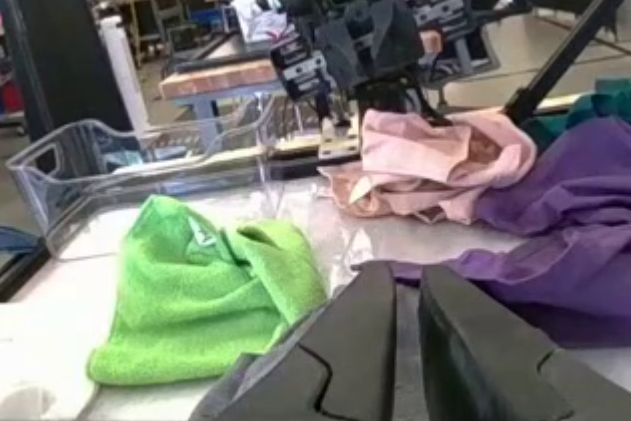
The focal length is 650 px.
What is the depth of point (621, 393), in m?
0.07
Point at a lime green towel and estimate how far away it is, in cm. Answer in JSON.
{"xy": [217, 287], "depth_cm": 46.4}
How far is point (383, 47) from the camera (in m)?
0.54
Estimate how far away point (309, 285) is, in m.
0.44
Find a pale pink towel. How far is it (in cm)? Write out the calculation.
Location: (425, 169)
Edges: (429, 125), (429, 221)
Size in pixels = 221 − 125 = 96 px
Real size ≈ 8.9 cm
Distance from the camera = focal length × real size ÷ size in pixels = 650 × 8.9 ÷ 96 = 60.3 cm
